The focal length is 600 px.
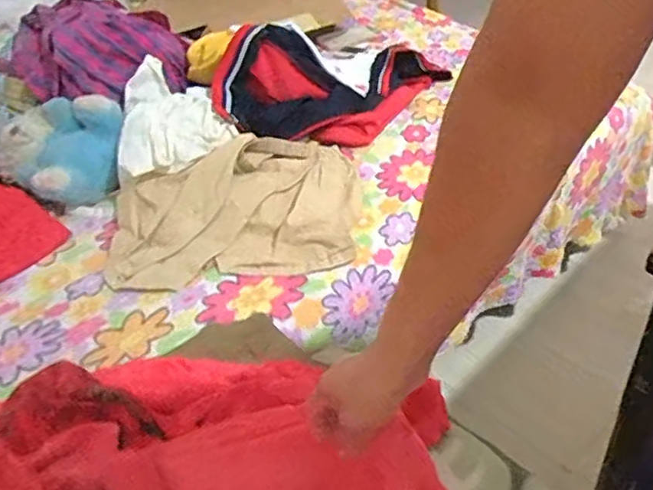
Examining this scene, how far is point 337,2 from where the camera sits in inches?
63.21

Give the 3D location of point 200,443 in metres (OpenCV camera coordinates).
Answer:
(-0.111, 0.176, 0.539)

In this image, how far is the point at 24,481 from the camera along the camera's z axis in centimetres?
43.5

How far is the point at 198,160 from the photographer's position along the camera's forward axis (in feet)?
3.149

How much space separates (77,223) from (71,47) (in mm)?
325

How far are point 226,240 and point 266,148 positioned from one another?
0.211 metres

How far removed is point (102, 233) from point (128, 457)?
52.4 cm

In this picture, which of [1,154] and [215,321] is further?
[1,154]

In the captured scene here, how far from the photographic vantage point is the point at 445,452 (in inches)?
23.83

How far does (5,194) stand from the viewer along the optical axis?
3.372ft

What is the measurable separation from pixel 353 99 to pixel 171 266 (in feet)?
1.644

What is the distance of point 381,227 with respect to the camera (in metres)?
0.904

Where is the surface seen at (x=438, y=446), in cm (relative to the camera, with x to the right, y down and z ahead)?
(11.4, 20.6, 60.9)

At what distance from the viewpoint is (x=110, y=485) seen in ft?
1.575

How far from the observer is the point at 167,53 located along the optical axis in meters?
1.159

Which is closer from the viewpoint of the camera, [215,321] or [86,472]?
[86,472]

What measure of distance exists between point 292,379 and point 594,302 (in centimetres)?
121.2

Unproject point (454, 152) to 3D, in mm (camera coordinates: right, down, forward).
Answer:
(76, -54, 351)

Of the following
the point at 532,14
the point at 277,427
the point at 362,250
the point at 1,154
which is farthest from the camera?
the point at 1,154

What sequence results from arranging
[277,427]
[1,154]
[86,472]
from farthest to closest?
[1,154] → [277,427] → [86,472]

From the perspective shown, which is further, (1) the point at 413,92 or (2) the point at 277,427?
(1) the point at 413,92

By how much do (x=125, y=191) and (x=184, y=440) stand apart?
53.7cm

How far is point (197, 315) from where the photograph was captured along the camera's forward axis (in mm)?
797
